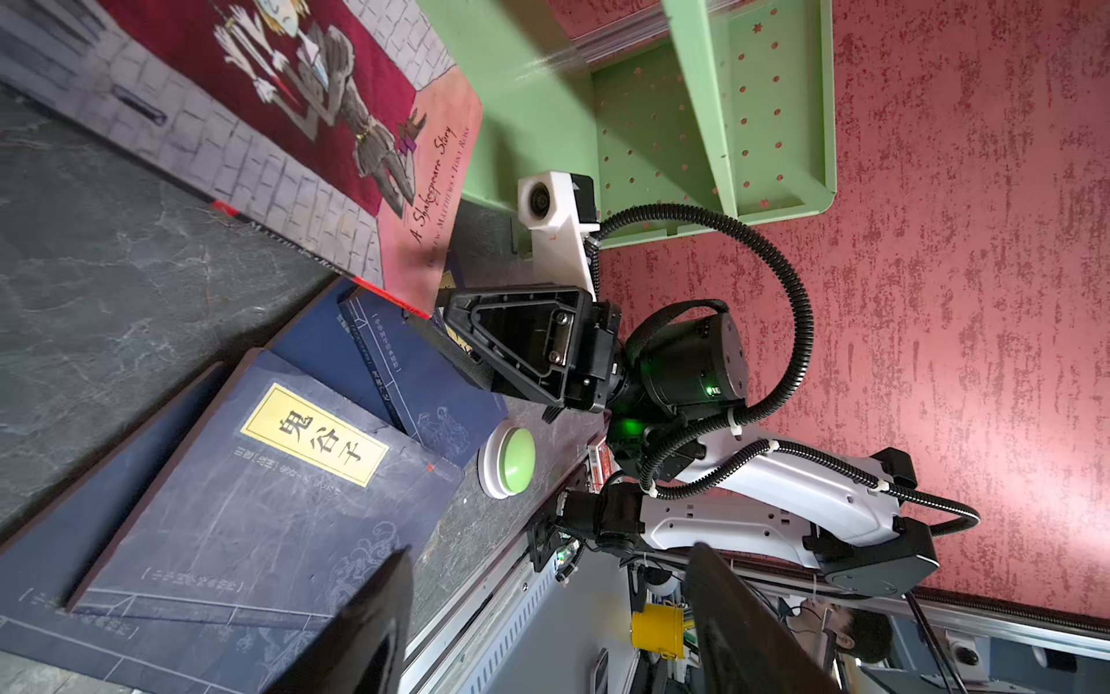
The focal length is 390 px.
From the middle of the image, which direction, left or right, should a sideways sweep go so that it reaches the border having never met the book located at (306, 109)?
Right.
Dragging the book to the right in the image: toward the centre or away from the centre?
Toward the centre.
